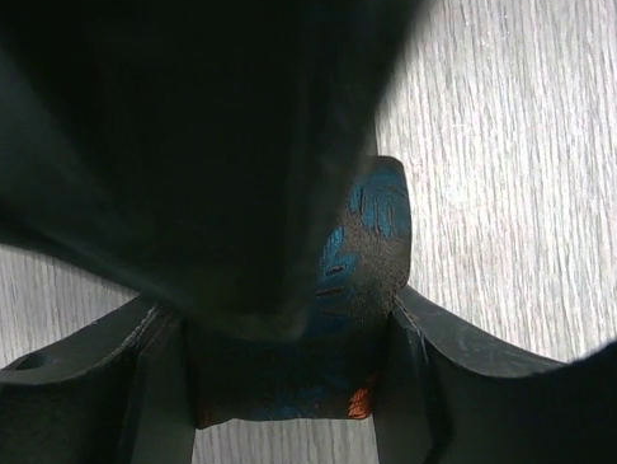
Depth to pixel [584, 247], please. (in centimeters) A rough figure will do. around 16 cm
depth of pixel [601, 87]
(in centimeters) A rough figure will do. around 16 cm
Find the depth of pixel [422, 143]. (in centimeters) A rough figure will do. around 16 cm
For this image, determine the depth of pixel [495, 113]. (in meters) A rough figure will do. around 0.16 m
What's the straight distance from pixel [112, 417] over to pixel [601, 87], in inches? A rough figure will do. around 6 in
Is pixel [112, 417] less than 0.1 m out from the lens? yes
